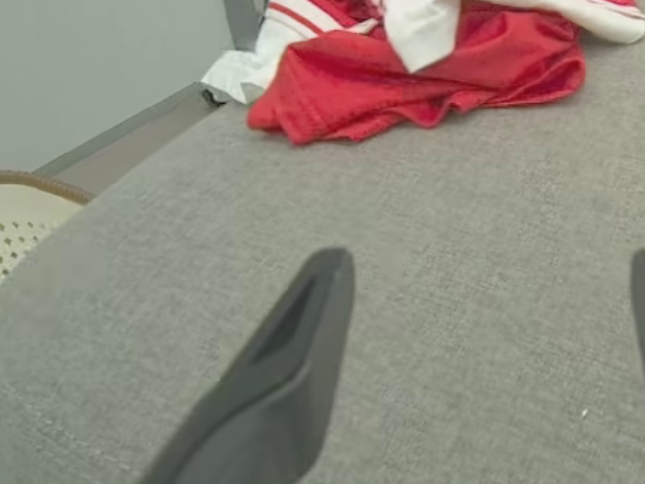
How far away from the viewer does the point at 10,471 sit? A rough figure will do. 27 cm
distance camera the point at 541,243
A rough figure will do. 24 cm
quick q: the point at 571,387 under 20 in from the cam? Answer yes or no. yes
